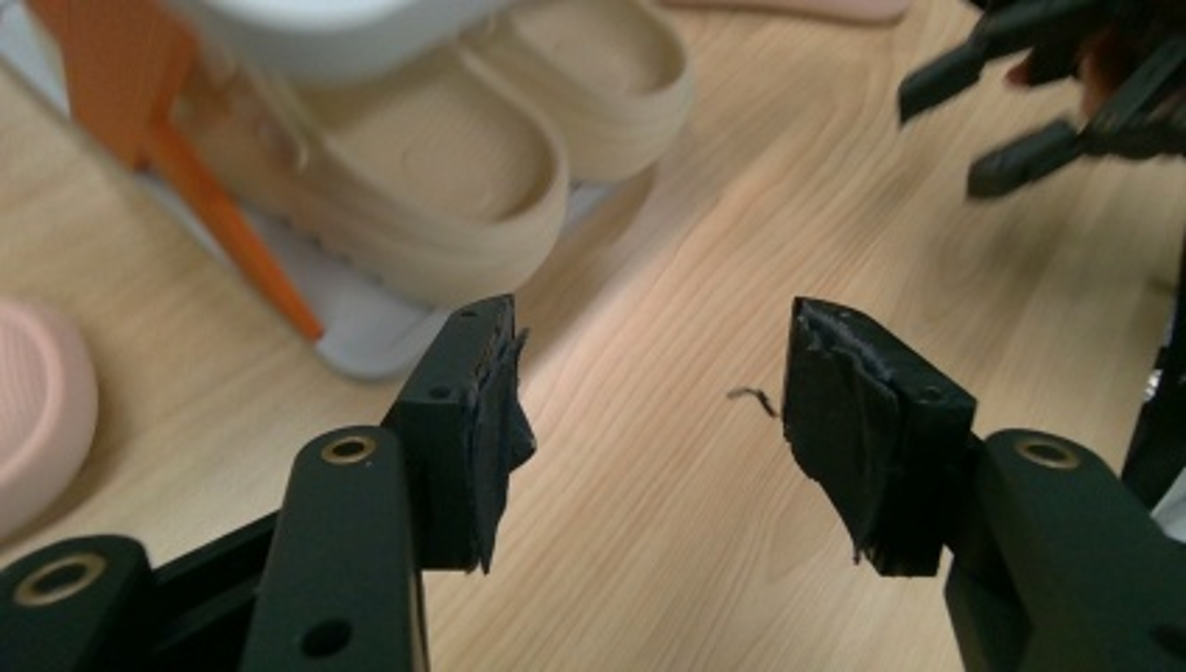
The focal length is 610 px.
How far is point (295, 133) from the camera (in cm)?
21.5
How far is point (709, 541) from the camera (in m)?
0.250
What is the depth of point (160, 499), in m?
0.211
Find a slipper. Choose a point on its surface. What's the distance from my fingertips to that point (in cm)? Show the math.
Where the fingertips would meet: pixel (648, 370), depth ≈ 11.2 cm
Slipper: pixel (406, 161), depth ≈ 25.0 cm
Forward = object depth - fingertip depth = 25.0 - 11.2 = 13.8 cm
Right of the fingertips ≈ -8.6 cm
Down from the fingertips ≈ -7.9 cm
Total distance = sqrt(forward^2 + right^2 + down^2) = sqrt(13.8^2 + (-8.6)^2 + (-7.9)^2) = 18.1 cm
